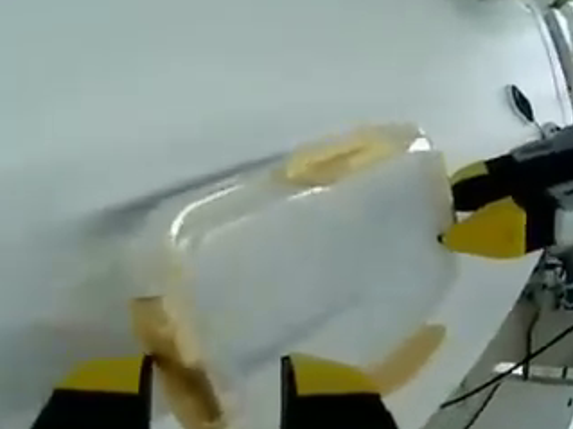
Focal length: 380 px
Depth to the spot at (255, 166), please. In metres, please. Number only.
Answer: 0.218
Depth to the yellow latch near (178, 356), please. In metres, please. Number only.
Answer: 0.108
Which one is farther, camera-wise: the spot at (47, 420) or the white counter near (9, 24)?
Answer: white counter near (9, 24)
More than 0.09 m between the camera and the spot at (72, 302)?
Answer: Yep.
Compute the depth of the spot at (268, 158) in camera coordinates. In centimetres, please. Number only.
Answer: 22.4
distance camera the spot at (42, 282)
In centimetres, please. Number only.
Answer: 14.3
